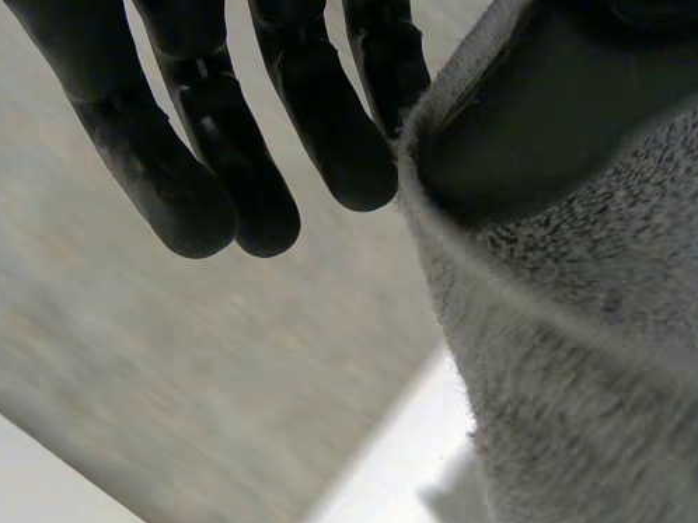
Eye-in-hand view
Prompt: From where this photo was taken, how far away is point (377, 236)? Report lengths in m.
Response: Roughly 0.653 meters from the viewpoint.

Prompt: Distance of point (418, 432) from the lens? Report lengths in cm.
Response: Roughly 54.9 centimeters from the viewpoint.

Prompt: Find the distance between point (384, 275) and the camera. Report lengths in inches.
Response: The camera is 25.7 inches from point (384, 275).

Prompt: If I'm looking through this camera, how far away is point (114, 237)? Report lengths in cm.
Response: Point (114, 237) sits about 61.1 centimeters away.

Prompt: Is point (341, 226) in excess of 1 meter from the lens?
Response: no

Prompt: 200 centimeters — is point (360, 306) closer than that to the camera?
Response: yes

